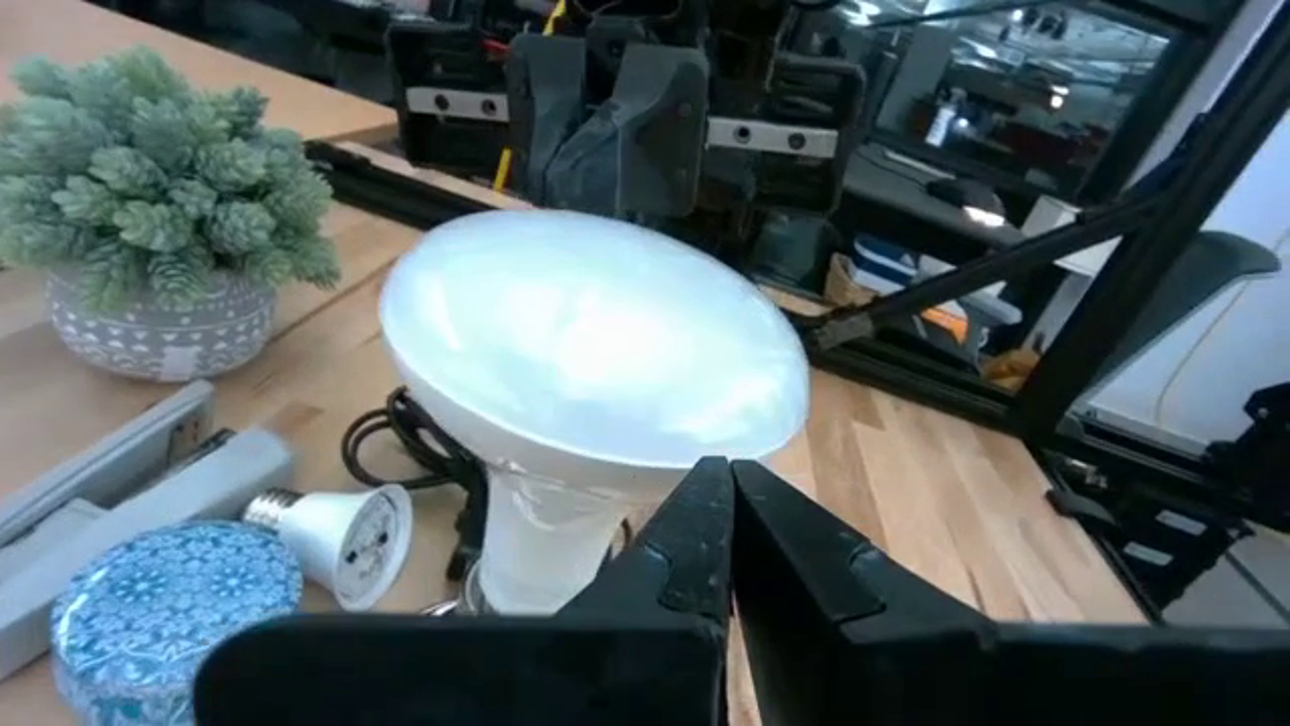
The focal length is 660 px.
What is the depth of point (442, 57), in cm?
25.0
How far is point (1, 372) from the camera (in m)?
0.294
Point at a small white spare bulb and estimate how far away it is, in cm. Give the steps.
Location: (333, 539)
Endpoints: (326, 493), (330, 592)
Span in the image = √((330 - 326)² + (592 - 493)²) = 99 px
True span ≈ 3.7 cm
Depth = focal length · true span / span in the image = 660 · 3.7 / 99 = 24.7 cm
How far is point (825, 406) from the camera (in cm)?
53.3
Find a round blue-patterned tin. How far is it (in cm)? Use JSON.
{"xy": [170, 597], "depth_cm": 19.0}
